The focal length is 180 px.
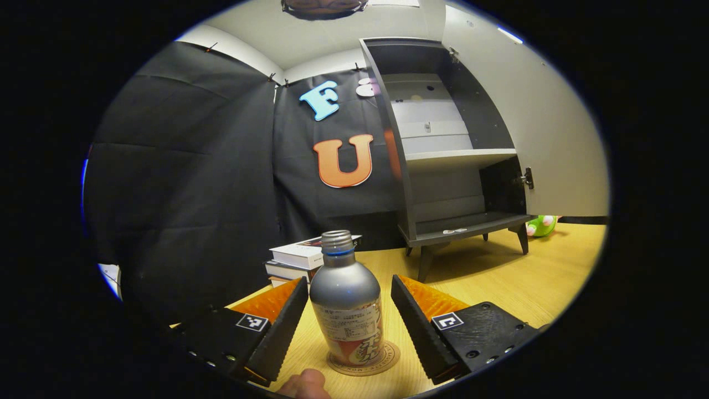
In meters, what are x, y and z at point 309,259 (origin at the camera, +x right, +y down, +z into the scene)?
(-0.094, 0.144, 0.363)

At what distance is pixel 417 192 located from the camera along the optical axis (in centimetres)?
59.6

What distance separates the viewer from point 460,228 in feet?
1.23

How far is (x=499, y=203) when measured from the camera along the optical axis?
0.44 meters

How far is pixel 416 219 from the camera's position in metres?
0.59

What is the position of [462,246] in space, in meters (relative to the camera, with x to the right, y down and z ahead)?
(0.433, 0.202, 0.585)

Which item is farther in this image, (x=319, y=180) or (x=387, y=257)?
(x=319, y=180)

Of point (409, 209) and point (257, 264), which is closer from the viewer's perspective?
point (409, 209)

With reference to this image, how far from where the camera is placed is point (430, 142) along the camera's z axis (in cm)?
61.1

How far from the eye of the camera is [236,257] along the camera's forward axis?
2.124 ft

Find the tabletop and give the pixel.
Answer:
(514, 277)

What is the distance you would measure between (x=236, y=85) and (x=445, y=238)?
1268 millimetres

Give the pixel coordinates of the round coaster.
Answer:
[391, 358]

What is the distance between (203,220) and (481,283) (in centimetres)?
98.7

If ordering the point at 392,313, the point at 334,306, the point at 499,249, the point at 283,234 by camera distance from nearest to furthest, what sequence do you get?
the point at 334,306 → the point at 392,313 → the point at 499,249 → the point at 283,234

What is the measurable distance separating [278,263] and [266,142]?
75.5cm

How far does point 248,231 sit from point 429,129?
94.2 cm

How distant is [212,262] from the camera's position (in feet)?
1.81

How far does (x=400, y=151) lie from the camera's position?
35.5 centimetres

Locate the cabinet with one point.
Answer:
(443,165)

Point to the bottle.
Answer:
(346, 302)
